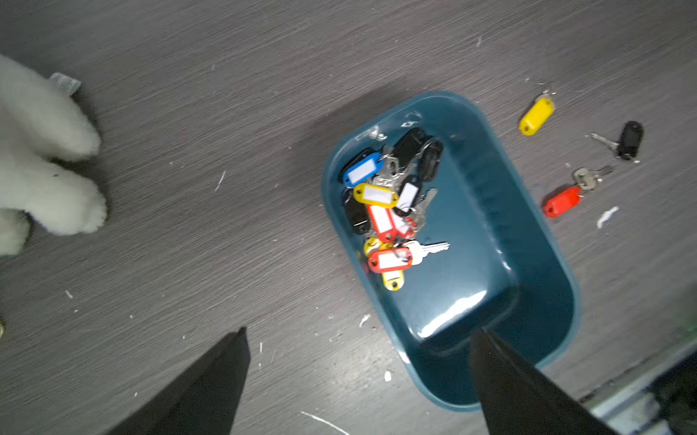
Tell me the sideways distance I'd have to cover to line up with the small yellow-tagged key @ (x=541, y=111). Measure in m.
right 0.220 meters
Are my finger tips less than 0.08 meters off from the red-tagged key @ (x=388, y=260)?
no
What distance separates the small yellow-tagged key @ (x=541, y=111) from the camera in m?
approx. 0.285 meters
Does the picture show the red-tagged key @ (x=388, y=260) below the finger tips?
no
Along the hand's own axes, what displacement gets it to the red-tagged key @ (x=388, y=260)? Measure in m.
right 0.037 meters; down 0.073 meters; forward 0.146 meters
